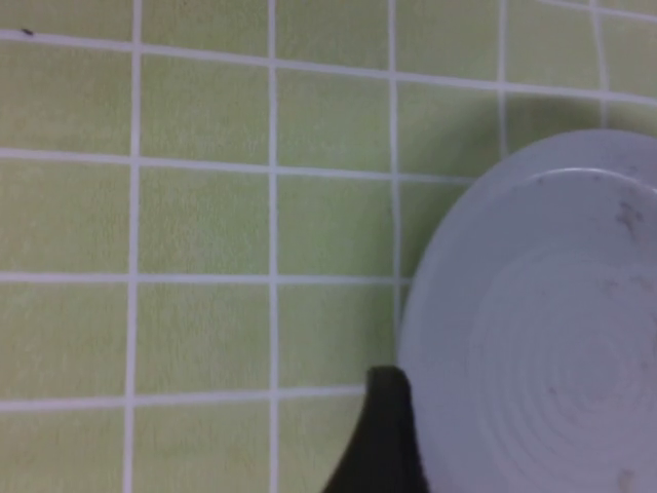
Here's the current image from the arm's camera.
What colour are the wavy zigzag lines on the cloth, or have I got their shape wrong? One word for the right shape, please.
Grid

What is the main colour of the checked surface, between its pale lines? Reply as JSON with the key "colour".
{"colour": "green"}

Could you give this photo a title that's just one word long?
Tabletop

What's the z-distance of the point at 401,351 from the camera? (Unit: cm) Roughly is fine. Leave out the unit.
24

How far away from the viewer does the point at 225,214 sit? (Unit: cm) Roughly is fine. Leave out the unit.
23

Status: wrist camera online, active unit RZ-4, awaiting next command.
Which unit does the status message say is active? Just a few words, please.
Unit RZ-4

